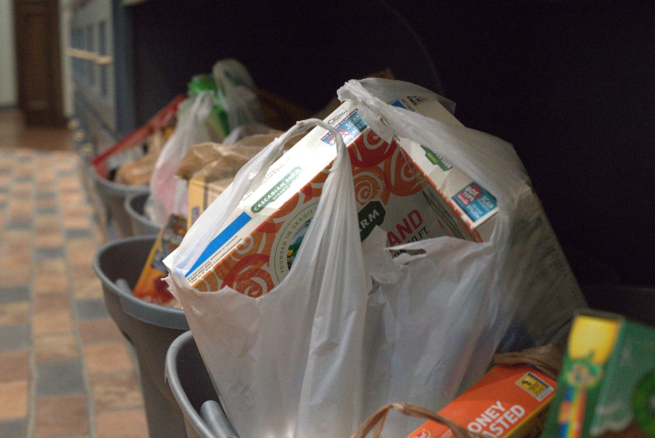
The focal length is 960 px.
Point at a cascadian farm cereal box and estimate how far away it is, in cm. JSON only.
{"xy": [296, 206], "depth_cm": 101.3}
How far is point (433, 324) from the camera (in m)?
0.994
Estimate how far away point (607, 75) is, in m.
1.382
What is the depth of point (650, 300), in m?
1.254
